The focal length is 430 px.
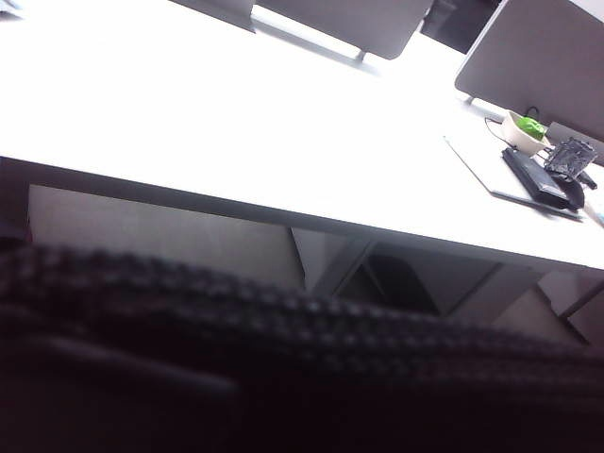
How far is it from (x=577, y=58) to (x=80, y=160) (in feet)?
4.54

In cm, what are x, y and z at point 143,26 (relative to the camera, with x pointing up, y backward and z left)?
(31.6, -67.8, 26.1)

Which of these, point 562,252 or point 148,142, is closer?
point 148,142

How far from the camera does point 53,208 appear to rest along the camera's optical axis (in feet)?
4.27

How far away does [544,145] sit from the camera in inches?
43.76

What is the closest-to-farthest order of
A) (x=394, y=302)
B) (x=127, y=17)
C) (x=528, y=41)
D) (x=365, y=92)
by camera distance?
(x=127, y=17) → (x=365, y=92) → (x=528, y=41) → (x=394, y=302)

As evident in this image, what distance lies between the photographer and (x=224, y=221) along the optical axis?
1594 mm

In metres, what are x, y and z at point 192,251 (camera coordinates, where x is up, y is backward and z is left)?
(-0.079, -1.416, 0.390)

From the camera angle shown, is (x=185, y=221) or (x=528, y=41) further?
(x=185, y=221)

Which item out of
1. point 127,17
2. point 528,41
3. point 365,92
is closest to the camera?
point 127,17

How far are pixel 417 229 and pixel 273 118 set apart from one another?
266 mm

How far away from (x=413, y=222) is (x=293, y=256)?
1.06 m

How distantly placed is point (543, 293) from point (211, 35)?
2.18 metres

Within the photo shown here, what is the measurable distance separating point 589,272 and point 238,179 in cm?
64.3

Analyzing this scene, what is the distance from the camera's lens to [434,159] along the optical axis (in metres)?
0.80

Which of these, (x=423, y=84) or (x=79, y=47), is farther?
(x=423, y=84)

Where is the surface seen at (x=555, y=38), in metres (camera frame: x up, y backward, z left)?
(0.526, -1.191, -0.680)

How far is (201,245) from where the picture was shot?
1.45 m

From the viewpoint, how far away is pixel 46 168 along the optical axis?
14.80 inches

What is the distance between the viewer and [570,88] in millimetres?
1324

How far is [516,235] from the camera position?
0.70 m

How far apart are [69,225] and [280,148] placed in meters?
0.98

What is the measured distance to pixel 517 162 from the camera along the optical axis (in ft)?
3.17
